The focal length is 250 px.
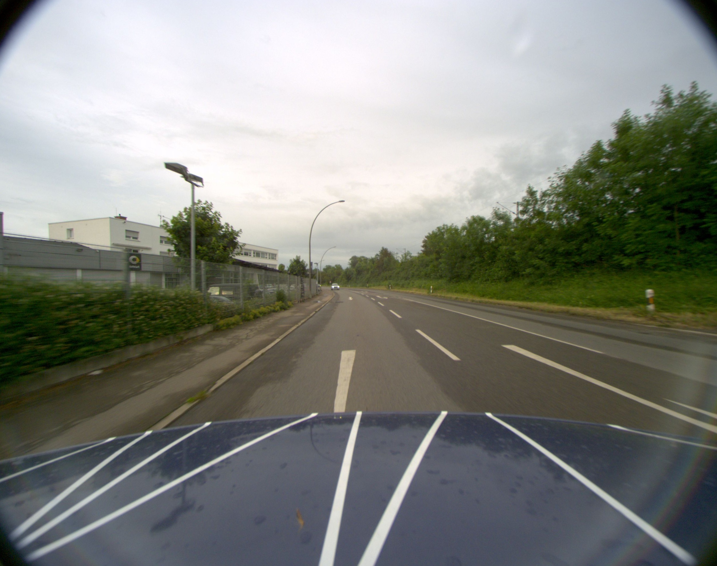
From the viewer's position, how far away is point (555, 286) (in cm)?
1458

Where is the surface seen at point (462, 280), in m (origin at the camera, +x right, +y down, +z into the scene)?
(10.65, -0.60, 26.22)

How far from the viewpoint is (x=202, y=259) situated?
34.0ft

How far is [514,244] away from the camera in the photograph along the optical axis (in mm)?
18215

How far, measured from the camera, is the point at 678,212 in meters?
11.1

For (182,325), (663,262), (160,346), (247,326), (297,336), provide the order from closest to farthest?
(160,346) → (182,325) → (297,336) → (247,326) → (663,262)

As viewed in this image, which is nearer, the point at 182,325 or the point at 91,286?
the point at 91,286

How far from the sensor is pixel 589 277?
44.4 feet

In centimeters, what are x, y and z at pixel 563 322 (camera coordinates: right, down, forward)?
(719, 131, 888)

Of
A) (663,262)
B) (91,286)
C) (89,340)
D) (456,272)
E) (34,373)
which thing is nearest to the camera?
(34,373)

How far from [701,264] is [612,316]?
4665 mm

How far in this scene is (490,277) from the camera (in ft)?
67.8

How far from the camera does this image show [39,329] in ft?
11.3

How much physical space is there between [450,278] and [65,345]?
90.4 ft

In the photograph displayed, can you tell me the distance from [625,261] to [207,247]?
18.4m

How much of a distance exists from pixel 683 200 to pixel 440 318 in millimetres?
10193

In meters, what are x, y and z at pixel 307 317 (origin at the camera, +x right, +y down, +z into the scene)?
(-2.56, 1.53, 12.34)

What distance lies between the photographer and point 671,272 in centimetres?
1047

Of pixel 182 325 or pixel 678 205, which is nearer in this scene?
pixel 182 325

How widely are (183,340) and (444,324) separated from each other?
8046 mm

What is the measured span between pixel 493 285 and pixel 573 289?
23.4ft

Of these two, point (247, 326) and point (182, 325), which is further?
point (247, 326)

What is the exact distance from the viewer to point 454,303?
1824 cm
